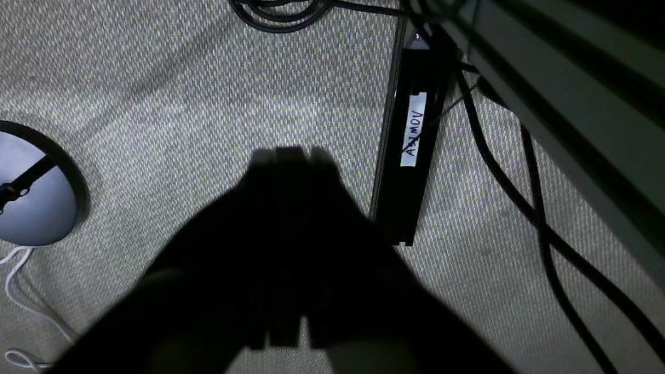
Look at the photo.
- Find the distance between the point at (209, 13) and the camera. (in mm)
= 428
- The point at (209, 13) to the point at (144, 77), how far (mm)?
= 98
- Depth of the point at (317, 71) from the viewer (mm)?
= 451
